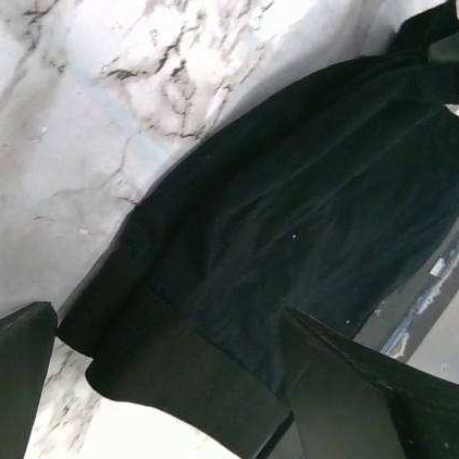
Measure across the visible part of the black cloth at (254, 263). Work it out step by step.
Real size ≈ 18.7 cm
Endpoints: (130, 401), (433, 65)
Size in pixels = √((433 - 130)² + (401 - 65)²) = 452 px
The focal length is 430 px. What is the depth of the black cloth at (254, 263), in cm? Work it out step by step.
Depth = focal length × real size / size in pixels = 430 × 18.7 / 452 = 17.8 cm
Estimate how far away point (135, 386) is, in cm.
18.8
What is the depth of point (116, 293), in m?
0.166
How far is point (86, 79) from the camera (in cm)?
12.8
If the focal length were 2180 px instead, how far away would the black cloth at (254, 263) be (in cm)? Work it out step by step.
Depth = focal length × real size / size in pixels = 2180 × 18.7 / 452 = 90.2 cm
